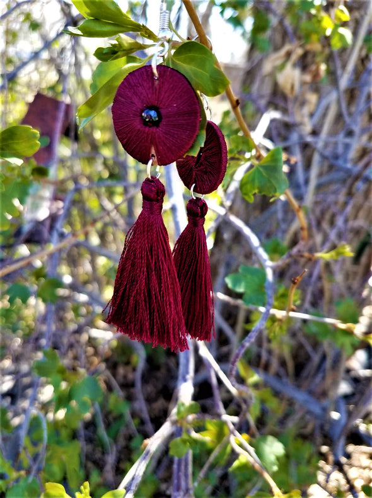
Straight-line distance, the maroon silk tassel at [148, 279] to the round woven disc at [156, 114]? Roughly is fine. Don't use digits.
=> two inches
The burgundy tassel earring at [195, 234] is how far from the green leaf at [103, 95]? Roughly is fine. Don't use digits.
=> two inches
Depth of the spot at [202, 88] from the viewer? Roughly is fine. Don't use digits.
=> seven inches
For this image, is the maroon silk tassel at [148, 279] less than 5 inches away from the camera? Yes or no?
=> no
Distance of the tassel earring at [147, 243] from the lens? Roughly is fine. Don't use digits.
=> eight inches
